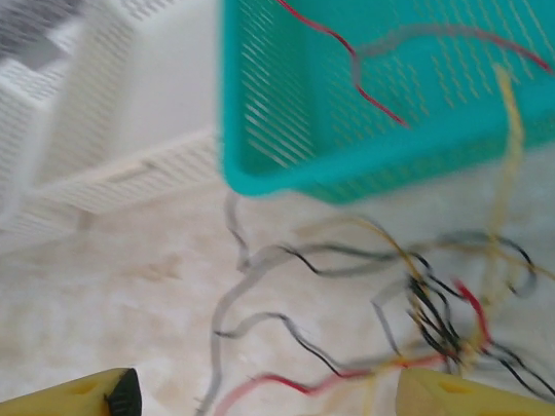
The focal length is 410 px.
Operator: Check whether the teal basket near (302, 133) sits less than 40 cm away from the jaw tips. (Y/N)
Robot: Y
